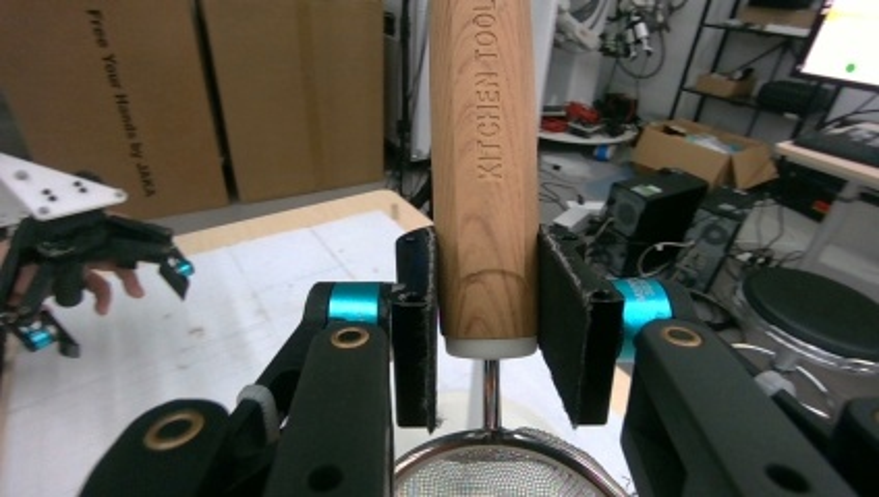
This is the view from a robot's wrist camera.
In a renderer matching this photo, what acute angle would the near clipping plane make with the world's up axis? 31°
